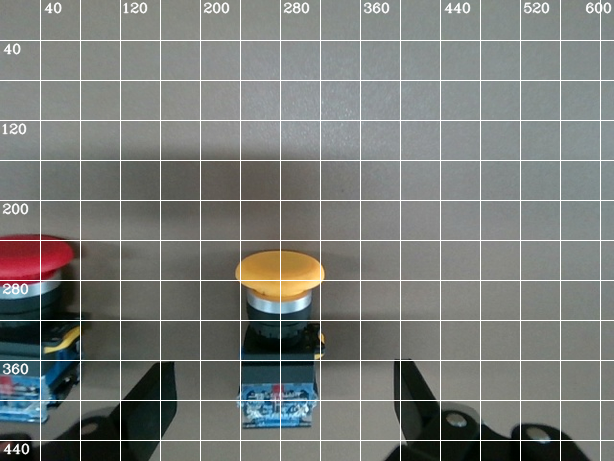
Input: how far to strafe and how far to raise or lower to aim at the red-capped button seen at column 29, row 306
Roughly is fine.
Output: Left by 0.11m, up by 0.03m
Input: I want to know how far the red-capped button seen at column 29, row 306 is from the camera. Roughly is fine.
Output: Roughly 0.16m
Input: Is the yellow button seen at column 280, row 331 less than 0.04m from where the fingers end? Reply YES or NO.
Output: YES
